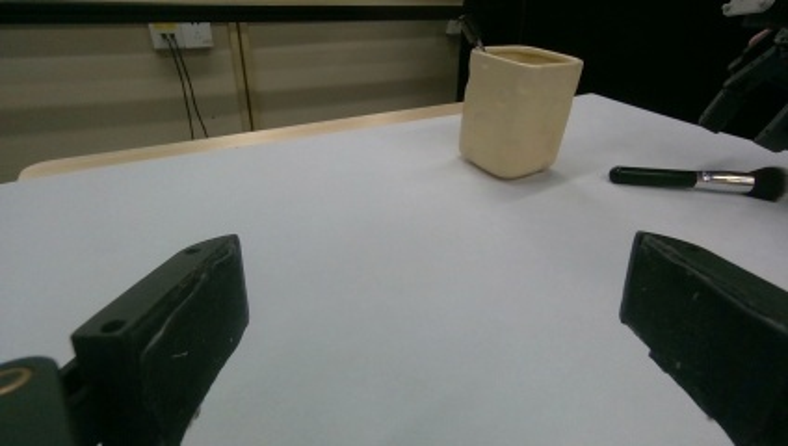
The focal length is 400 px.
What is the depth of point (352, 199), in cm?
34.6
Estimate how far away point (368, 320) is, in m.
0.232
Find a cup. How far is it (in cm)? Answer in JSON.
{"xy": [517, 110], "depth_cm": 35.0}
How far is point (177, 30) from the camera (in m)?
1.226
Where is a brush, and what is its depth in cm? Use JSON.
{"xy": [694, 177], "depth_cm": 38.7}
